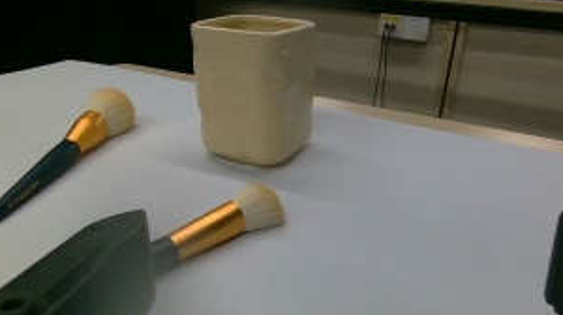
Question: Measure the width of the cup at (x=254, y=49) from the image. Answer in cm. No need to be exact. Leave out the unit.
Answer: 9

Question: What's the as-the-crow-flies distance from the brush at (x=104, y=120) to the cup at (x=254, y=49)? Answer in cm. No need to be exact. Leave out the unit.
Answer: 17

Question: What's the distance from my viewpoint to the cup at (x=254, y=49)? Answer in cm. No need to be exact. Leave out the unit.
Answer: 29

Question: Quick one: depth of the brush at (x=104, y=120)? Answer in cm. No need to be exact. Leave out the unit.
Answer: 37

